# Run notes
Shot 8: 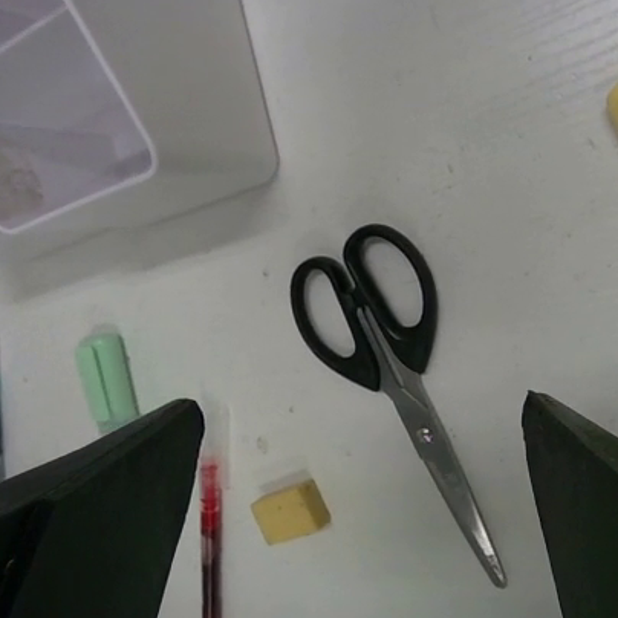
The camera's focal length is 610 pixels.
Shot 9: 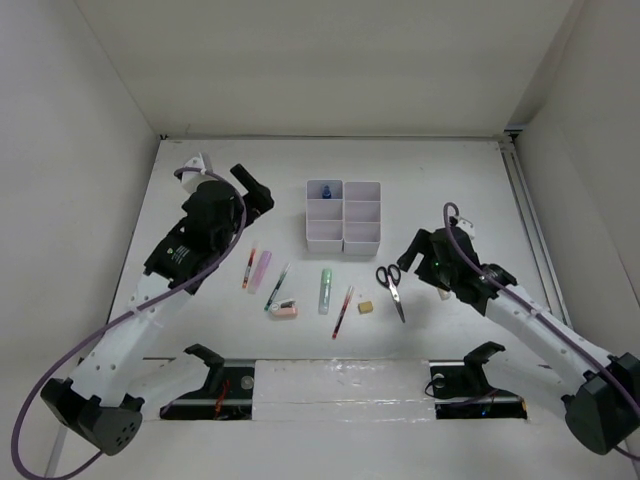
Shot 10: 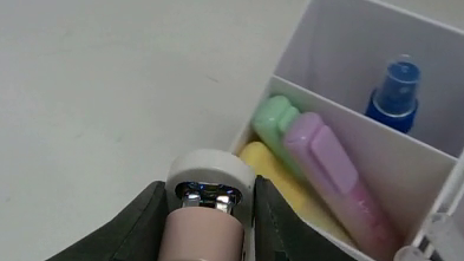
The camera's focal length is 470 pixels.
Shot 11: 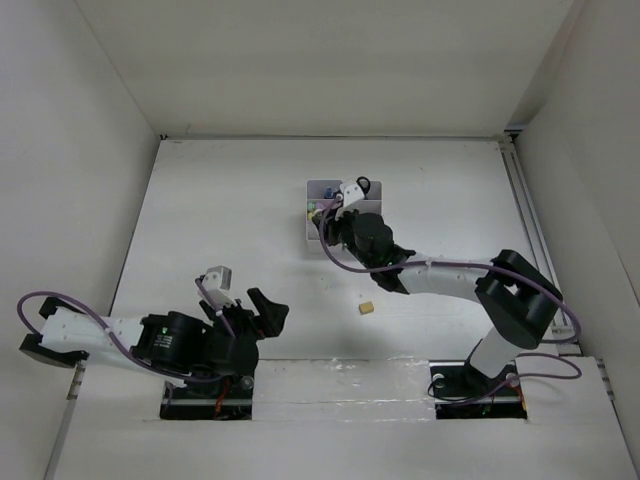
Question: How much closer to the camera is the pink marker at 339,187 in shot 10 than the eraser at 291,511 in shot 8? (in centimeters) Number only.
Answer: 4.9

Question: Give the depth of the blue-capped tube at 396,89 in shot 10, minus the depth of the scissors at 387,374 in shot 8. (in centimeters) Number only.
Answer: -5.1

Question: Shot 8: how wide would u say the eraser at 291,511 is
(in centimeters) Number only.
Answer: 2.3

